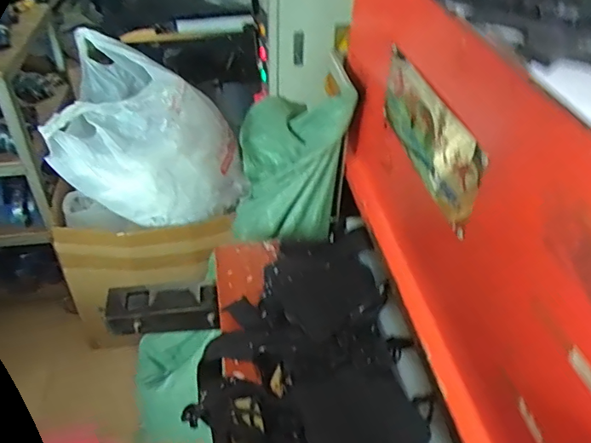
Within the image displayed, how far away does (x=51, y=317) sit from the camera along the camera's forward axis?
1.671 metres

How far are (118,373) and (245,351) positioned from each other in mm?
1163

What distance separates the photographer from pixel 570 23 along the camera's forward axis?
18.95 inches

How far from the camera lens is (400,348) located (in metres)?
0.655

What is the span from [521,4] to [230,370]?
0.530 m

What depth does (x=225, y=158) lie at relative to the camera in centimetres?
146.9

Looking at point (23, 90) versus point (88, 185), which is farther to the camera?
point (23, 90)

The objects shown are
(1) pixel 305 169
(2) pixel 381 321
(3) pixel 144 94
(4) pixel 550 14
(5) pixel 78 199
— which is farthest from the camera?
(5) pixel 78 199

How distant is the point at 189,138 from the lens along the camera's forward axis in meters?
1.393

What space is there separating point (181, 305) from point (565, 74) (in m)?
0.587

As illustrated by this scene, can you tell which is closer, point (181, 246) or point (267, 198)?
point (267, 198)

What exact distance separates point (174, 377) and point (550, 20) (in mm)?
977

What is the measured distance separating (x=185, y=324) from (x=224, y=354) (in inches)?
5.44

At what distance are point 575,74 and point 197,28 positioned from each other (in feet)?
3.950

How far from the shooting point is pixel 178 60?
2.326 meters

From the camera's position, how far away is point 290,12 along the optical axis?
3.734 ft

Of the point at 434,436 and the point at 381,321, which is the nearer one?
the point at 434,436

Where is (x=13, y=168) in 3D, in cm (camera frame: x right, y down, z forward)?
(-73.7, -13.9, 130.2)

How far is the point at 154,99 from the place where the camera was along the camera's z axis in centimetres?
127.9

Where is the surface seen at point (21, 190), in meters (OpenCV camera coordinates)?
(-0.789, -0.090, 1.437)

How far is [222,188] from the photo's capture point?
1.467 meters

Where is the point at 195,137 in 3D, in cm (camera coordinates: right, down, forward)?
(-28.1, -23.6, 140.4)

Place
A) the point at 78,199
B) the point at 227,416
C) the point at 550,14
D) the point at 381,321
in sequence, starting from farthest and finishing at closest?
the point at 78,199
the point at 381,321
the point at 227,416
the point at 550,14
